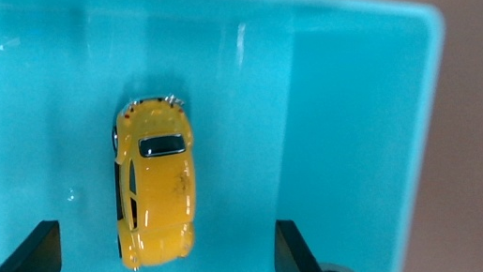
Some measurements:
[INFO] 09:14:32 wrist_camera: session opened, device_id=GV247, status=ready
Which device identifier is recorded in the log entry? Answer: The recorded device identifier is GV247.
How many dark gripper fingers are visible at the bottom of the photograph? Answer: Two dark gripper fingers are visible.
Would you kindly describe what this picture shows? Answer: The picture shows a yellow toy car resting inside a bright blue container, viewed from above.
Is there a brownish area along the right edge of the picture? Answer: Yes, there is.
Robot, how far are your fingertips from the car at <156, 193>? I need it in meters. Just the number. Answer: 0.031
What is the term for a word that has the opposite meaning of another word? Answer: Such a word is called an antonym.
